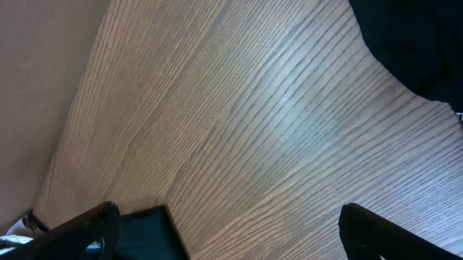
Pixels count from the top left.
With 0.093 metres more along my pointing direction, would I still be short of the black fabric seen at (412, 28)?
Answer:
yes
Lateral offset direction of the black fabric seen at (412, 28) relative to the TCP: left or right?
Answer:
right
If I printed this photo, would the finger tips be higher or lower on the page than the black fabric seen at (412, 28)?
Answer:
lower
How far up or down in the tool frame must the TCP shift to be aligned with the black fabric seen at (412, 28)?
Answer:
0.067 metres up
